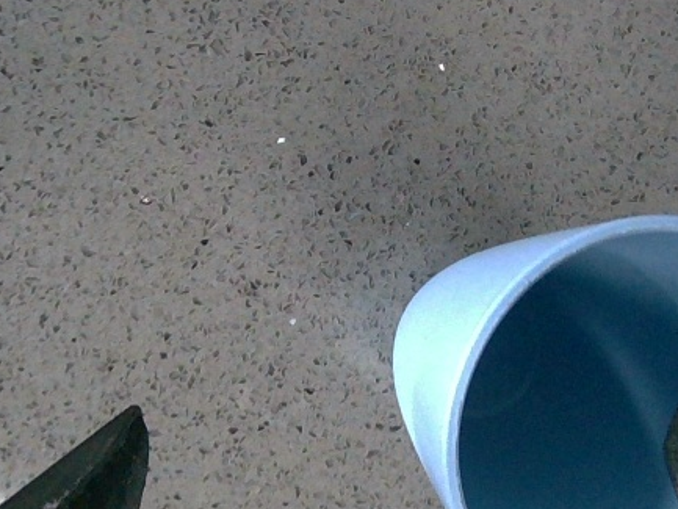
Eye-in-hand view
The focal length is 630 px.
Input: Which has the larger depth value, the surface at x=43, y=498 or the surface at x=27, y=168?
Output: The surface at x=27, y=168
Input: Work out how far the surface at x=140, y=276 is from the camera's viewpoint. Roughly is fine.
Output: Around 20 cm
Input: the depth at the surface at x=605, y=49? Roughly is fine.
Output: Around 23 cm
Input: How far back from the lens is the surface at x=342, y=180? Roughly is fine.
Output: Around 21 cm
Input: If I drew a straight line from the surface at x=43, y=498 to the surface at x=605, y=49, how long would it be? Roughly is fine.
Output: Around 23 cm
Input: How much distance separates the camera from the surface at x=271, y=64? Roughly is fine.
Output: Around 21 cm
